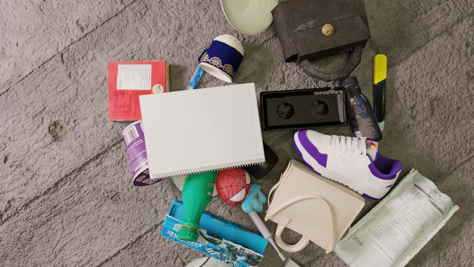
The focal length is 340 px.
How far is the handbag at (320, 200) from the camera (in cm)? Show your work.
Edge pixels: (269, 193), (345, 235)
Physical size across the view: about 19.8 cm
Apparent size = sqrt((345 - 269)^2 + (235 - 193)^2) = 87 px
Depth = focal length * physical size / apparent size = 340 * 19.8 / 87 = 77.4 cm
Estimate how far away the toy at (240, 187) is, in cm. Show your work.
Edge pixels: (219, 196), (265, 196)
Physical size across the view: about 10.7 cm
Apparent size = 265 - 219 = 46 px
Depth = focal length * physical size / apparent size = 340 * 10.7 / 46 = 79.1 cm
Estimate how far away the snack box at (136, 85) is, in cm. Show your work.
Edge pixels: (108, 90), (169, 90)
Physical size across the view: about 15.1 cm
Apparent size = 169 - 108 = 61 px
Depth = focal length * physical size / apparent size = 340 * 15.1 / 61 = 84.2 cm
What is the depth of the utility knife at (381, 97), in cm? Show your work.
Edge pixels: (380, 54), (380, 130)
Physical size across the view: about 17.9 cm
Apparent size = 130 - 54 = 76 px
Depth = focal length * physical size / apparent size = 340 * 17.9 / 76 = 80.1 cm
